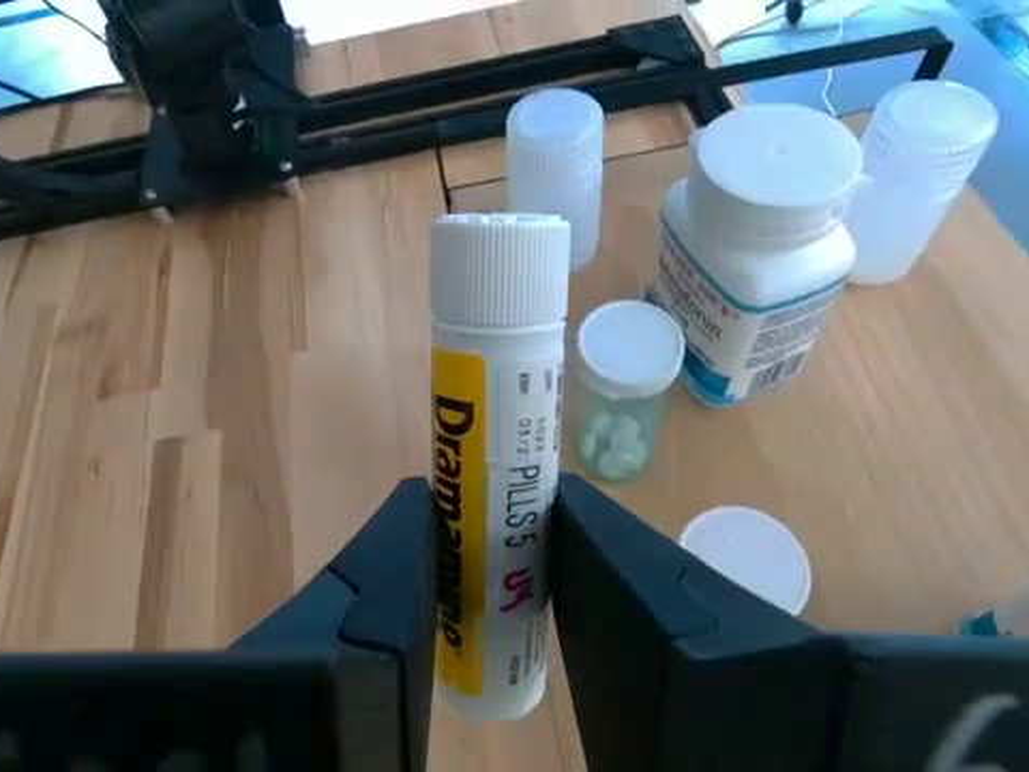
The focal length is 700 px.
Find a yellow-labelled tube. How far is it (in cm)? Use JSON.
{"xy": [494, 515], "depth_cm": 9.4}
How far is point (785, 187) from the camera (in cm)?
16.8
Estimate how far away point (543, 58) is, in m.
0.57
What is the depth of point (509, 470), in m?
0.09
